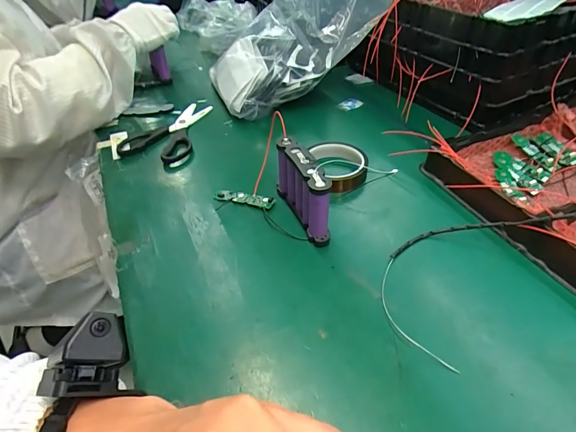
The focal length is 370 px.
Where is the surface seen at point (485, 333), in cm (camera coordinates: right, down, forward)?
(18.0, 10.6, 32.6)

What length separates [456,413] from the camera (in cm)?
27.5

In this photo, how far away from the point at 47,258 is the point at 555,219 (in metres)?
0.809

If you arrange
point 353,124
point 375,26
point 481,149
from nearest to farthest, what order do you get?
point 481,149, point 375,26, point 353,124

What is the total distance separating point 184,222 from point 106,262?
12.33 inches

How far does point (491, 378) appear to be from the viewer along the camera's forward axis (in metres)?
0.294

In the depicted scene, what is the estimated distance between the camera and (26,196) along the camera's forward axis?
68.4cm

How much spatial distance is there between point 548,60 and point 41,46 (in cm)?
84.6

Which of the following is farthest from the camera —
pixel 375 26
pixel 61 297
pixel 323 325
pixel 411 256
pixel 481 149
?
pixel 61 297

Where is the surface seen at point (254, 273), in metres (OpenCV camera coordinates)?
(-0.035, 0.061, 0.390)

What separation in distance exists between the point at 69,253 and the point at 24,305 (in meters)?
0.156

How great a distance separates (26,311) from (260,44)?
2.312 ft

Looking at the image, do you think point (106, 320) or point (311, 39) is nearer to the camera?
point (106, 320)

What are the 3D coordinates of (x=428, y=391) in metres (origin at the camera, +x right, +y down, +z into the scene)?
(0.112, 0.140, 0.288)

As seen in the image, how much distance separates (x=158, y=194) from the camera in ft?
1.630

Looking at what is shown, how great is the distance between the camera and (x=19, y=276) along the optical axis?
71.1cm

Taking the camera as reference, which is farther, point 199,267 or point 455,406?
point 199,267

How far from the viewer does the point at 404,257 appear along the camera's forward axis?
39.7 centimetres

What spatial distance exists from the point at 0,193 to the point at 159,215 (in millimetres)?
398

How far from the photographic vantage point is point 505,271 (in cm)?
37.4

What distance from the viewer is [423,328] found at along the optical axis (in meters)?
0.331

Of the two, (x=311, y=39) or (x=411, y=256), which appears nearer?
(x=411, y=256)

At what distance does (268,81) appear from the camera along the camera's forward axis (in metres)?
0.616
